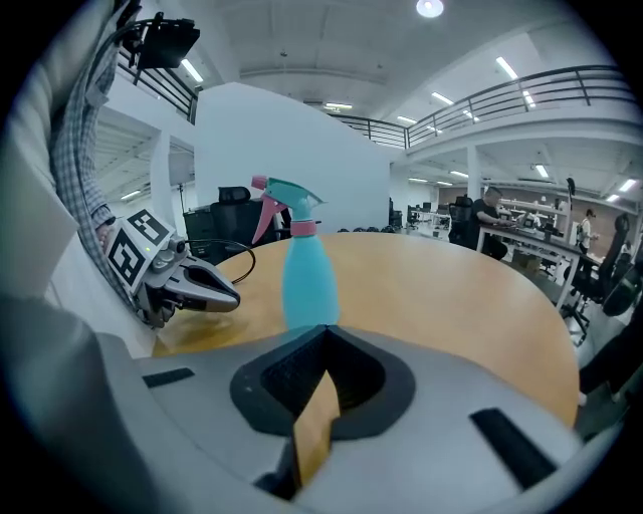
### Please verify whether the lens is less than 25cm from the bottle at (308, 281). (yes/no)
Yes

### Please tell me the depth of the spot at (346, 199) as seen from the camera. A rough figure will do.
273cm

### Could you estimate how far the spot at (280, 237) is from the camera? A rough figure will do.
157cm

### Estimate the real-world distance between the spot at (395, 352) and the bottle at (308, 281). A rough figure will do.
12cm

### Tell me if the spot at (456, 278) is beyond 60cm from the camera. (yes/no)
No

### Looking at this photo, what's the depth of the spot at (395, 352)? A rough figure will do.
7cm

